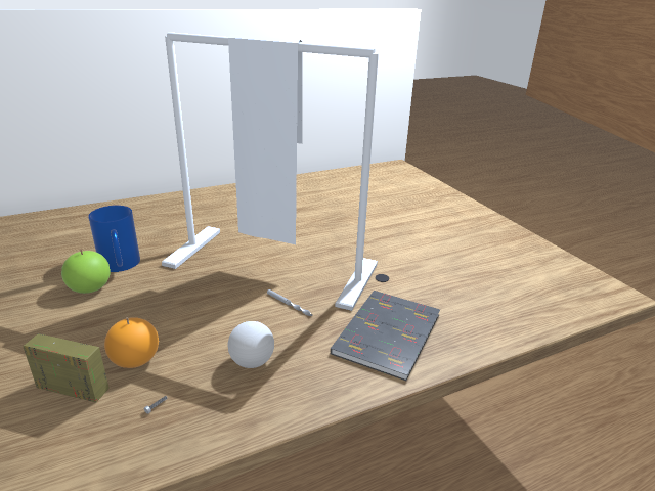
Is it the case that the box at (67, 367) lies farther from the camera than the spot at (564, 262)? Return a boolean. false
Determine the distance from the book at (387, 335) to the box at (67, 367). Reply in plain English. My estimate is 43.9 cm.
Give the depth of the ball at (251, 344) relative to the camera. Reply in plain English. Somewhere near 67.6 cm.
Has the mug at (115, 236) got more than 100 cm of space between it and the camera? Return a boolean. false
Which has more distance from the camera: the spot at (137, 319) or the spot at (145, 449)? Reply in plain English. The spot at (137, 319) lies farther out.
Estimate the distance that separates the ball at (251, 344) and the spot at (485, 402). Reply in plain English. Straight line: 108.4 cm.
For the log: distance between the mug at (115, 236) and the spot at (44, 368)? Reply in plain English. Roughly 28.2 cm in a straight line.
